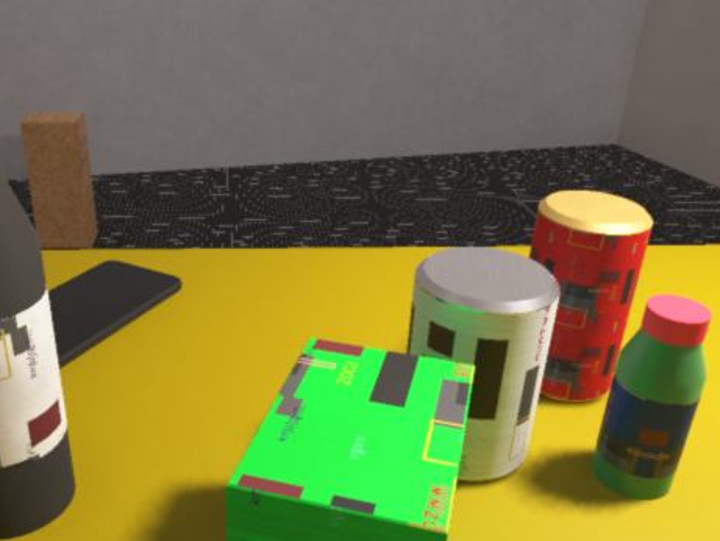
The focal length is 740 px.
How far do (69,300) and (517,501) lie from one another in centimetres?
34.7

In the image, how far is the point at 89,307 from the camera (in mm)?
533

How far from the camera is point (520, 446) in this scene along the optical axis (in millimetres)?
400

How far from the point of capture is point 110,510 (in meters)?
0.36

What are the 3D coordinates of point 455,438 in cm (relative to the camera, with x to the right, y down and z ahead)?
(3.8, 6.6, 29.2)

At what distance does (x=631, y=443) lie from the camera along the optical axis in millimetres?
386

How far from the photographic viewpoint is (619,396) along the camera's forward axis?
0.39 m

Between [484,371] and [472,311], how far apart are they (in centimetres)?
3.3

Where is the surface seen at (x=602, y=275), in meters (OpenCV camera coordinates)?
(0.140, 0.003, 0.434)

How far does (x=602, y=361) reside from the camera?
0.46 m

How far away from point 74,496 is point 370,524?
193mm

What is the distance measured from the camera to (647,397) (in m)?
0.37

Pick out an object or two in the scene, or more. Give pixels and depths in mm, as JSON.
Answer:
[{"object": "bottle", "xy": [653, 399], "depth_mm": 372}, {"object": "can", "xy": [591, 285], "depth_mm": 436}, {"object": "box", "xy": [347, 512], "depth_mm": 252}]

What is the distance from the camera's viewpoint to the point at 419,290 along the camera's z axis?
37.7cm
